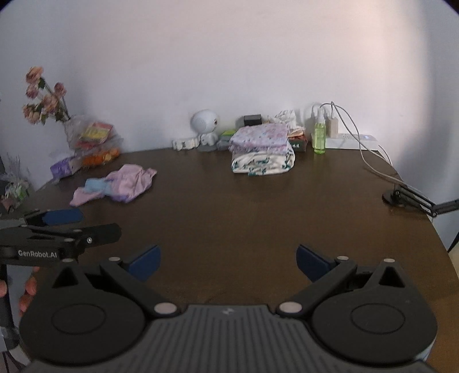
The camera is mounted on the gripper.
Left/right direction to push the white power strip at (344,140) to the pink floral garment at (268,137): left.
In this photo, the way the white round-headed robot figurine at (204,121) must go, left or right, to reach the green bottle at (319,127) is right.
